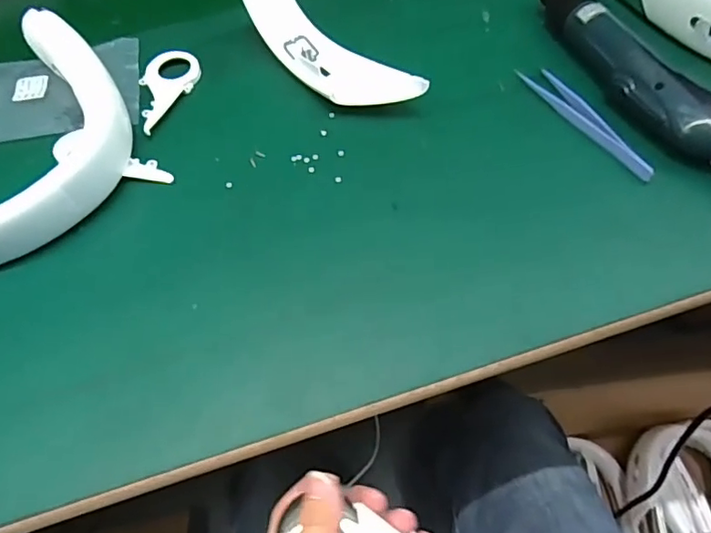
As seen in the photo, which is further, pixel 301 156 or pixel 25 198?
pixel 301 156

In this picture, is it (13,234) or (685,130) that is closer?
(13,234)

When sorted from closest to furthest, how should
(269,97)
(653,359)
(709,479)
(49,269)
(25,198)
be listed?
(25,198)
(49,269)
(269,97)
(709,479)
(653,359)

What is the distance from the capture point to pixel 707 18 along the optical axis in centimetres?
42.8

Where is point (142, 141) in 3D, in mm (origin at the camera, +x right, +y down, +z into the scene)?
(-163, -95, 404)

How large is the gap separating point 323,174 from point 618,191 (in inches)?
7.92

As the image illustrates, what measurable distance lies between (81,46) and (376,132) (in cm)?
23.1

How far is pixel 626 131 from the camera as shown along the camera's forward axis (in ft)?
1.33

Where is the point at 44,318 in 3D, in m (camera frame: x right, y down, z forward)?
(-0.204, 0.034, 0.346)

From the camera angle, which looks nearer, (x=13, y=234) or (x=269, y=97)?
(x=13, y=234)

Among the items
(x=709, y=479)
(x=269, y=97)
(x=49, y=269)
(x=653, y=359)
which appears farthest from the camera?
(x=653, y=359)

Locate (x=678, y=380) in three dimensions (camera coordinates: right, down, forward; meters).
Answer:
(0.609, 0.214, 1.102)

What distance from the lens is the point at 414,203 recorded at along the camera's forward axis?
37.8cm

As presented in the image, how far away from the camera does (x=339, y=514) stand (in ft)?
0.94

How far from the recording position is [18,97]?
1.419 ft

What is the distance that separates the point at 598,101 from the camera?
16.55 inches

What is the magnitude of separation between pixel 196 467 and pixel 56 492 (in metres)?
0.08

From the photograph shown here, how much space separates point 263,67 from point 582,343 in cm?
31.3

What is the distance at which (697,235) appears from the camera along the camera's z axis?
0.37 meters

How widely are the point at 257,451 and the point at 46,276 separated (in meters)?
0.19

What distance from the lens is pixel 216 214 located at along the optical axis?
0.37 metres

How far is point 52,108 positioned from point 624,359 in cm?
115.0

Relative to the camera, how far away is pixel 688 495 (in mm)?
977
